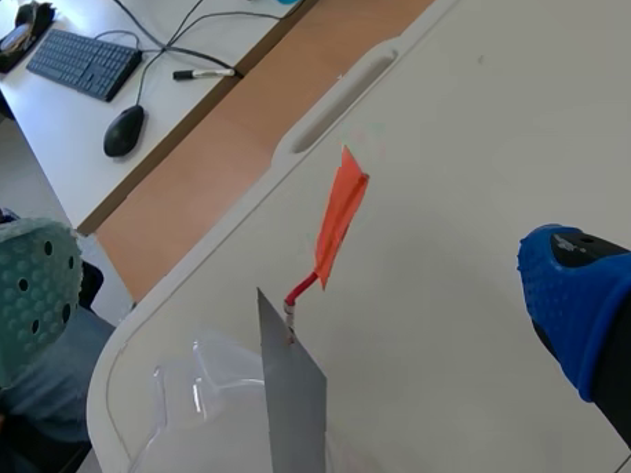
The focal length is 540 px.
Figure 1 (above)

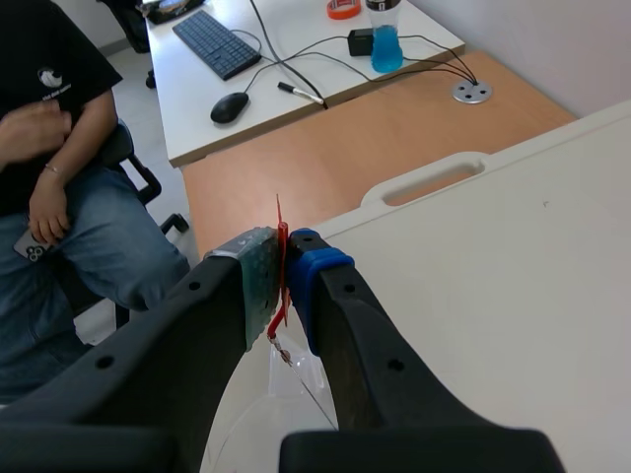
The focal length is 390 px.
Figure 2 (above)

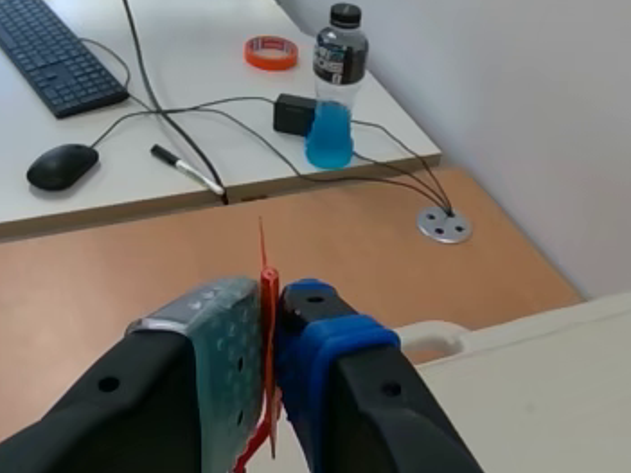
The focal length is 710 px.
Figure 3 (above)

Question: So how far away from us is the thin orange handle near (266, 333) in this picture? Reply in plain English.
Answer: The estimated depth of the thin orange handle near (266, 333) from the camera is 0.126m.

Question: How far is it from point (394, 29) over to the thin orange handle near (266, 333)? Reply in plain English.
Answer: The 3D distance between point (394, 29) and the thin orange handle near (266, 333) comes to 1.125m.

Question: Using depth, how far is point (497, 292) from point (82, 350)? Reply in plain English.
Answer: Point (82, 350) lies at a distance from point (497, 292) of about 0.486m.

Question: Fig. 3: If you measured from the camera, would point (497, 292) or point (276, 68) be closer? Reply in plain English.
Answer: Between point (497, 292) and point (276, 68), the one that comes first in depth is point (497, 292).

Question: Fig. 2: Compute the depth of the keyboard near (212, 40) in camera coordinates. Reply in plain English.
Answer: Looking through the camera, the keyboard near (212, 40) is about 1.054m away.

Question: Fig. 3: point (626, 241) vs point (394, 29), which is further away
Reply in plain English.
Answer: Ranking point (626, 241) and point (394, 29) by depth, the farther comes out as point (394, 29).

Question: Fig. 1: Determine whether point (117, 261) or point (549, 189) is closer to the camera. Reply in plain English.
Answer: Measured from the camera, the closer of point (117, 261) and point (549, 189) is point (549, 189).

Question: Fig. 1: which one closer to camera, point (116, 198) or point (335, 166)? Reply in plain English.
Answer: Of point (116, 198) and point (335, 166), the shallower in depth is point (335, 166).

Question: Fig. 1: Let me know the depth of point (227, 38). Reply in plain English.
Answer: The camera is separated from point (227, 38) by 0.898m.

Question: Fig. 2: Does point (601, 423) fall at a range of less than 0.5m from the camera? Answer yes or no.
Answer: Yes.

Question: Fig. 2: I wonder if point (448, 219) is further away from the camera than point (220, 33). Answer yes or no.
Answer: No.

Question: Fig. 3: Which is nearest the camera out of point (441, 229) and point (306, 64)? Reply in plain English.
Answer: The nearer to the camera, of point (441, 229) and point (306, 64), is point (441, 229).

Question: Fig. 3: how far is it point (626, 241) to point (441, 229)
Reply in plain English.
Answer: The actual distance between point (626, 241) and point (441, 229) is close to 0.240m.

